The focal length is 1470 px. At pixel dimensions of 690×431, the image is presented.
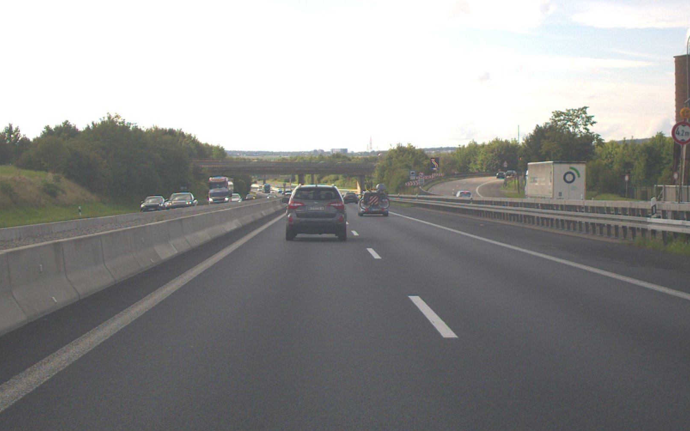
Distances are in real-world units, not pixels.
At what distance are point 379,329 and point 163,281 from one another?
8.74 m

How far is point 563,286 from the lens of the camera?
2329cm

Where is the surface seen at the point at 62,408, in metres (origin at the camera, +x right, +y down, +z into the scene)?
(-1.98, 1.34, 10.36)

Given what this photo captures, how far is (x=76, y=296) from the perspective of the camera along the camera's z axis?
18903mm

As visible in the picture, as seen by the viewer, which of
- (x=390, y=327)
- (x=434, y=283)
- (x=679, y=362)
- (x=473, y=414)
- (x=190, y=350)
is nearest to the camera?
(x=473, y=414)

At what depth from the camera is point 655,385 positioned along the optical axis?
37.8 ft

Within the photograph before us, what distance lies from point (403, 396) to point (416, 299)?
9411 mm

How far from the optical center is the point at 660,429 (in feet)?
31.2

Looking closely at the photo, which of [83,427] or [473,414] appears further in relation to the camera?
[473,414]

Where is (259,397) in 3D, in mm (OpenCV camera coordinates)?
(-628, 1330, 10852)

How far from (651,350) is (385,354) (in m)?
2.60

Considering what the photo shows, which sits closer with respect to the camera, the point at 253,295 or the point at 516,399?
the point at 516,399

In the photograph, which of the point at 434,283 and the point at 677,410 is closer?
the point at 677,410

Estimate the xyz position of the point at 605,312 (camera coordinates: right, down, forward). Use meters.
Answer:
(3.26, 1.20, 18.43)

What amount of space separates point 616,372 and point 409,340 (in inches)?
120

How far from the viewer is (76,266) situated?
1972cm

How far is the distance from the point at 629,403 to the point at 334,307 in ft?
29.7

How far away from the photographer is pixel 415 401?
10687 millimetres

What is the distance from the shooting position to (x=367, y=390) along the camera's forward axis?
11275 millimetres

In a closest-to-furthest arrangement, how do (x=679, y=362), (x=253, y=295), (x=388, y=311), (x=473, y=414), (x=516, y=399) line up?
(x=473, y=414) → (x=516, y=399) → (x=679, y=362) → (x=388, y=311) → (x=253, y=295)

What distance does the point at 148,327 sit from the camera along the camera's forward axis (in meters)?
16.2

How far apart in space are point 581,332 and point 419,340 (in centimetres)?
207

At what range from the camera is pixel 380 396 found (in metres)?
11.0
